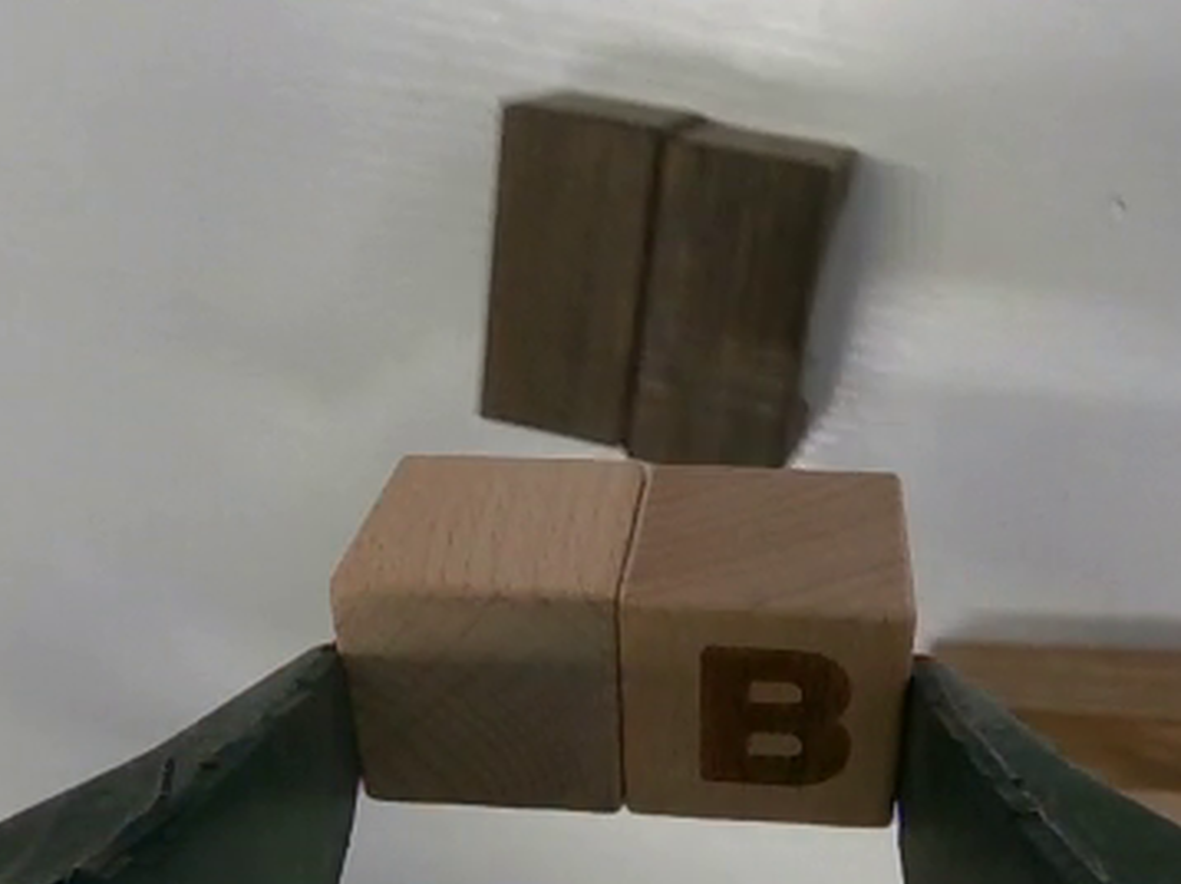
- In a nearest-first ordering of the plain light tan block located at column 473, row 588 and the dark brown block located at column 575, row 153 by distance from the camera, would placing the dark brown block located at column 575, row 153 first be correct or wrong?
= wrong
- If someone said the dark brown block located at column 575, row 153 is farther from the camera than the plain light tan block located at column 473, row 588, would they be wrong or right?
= right
